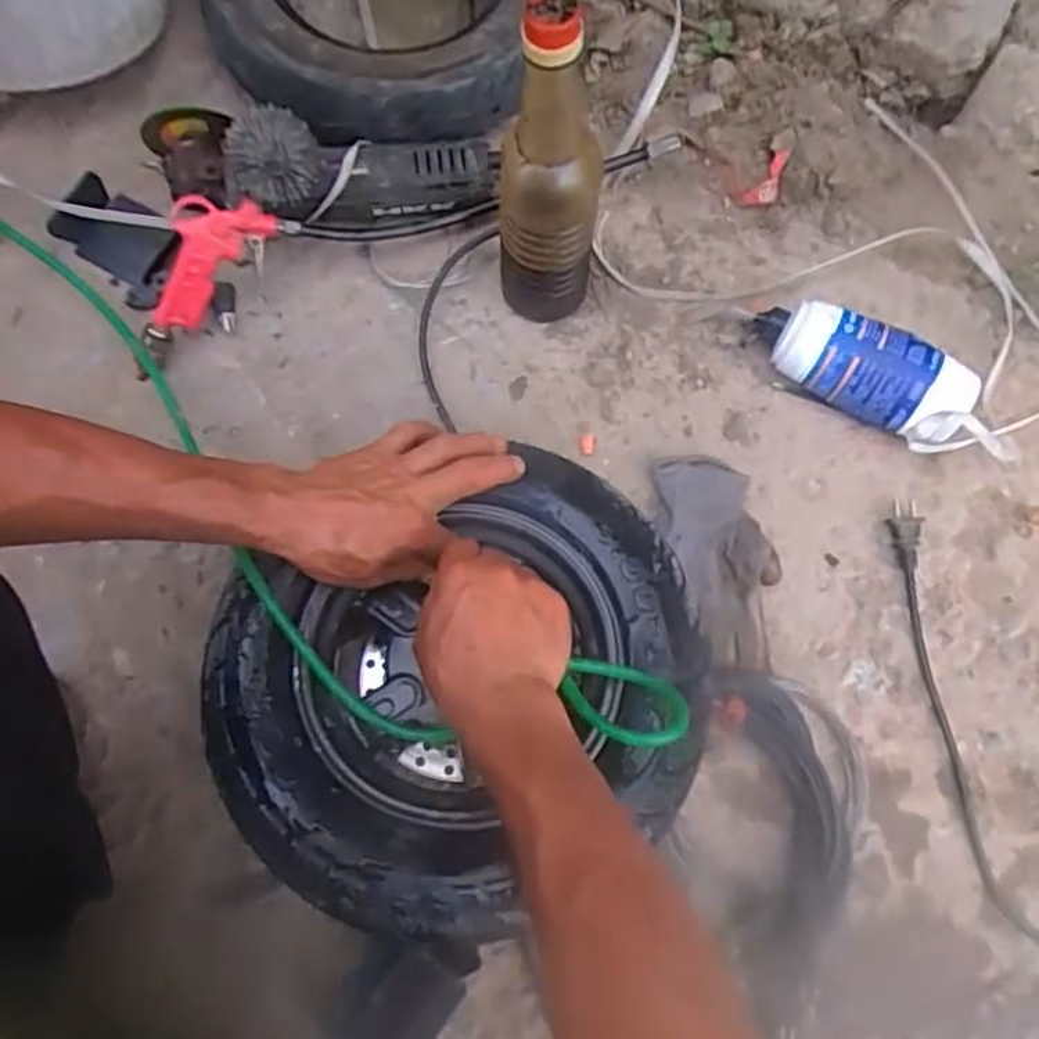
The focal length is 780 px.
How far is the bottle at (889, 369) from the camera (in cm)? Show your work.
Endpoints: (783, 325), (972, 410)
True size ≈ 17.4 cm
Size in the image = √((972 - 783)² + (410 - 325)²) = 207 px
Depth = focal length · true size / size in the image = 780 · 17.4 / 207 = 65.6 cm
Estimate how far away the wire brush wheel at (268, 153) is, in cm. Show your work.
Endpoints: (274, 105), (274, 213)
True size ≈ 8.8 cm
Size in the image = 213 - 105 = 108 px
Depth = focal length · true size / size in the image = 780 · 8.8 / 108 = 63.6 cm
